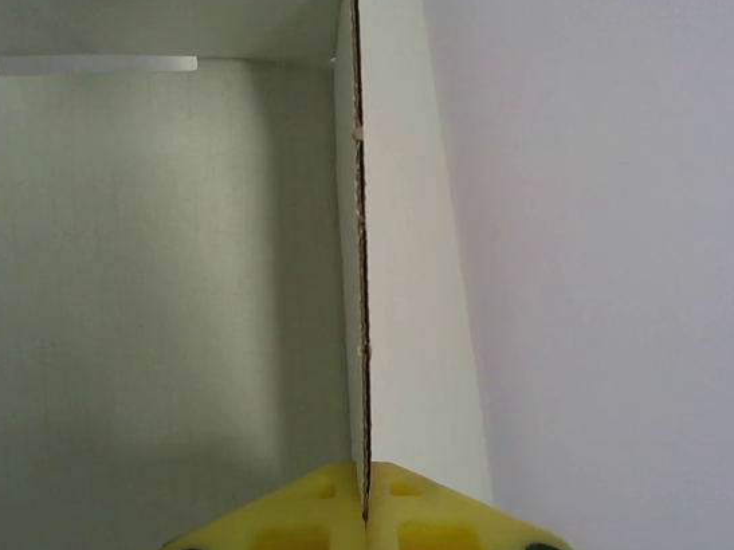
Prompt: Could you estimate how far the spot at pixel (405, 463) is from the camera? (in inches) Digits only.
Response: 14.7

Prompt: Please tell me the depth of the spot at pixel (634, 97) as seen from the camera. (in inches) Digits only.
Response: 17.9

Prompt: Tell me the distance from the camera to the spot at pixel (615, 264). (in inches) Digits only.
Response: 19.6

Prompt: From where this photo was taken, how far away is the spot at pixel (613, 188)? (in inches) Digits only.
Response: 18.9

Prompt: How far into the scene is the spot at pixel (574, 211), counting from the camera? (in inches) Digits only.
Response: 19.7

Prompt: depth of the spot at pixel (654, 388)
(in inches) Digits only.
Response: 20.3

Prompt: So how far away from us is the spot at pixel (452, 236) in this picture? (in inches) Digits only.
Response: 21.0

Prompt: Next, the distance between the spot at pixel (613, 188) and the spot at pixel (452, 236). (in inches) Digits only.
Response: 6.0

